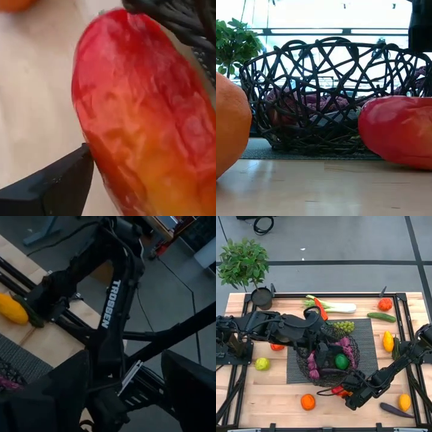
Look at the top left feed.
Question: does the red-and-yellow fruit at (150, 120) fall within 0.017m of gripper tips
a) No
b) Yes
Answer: a

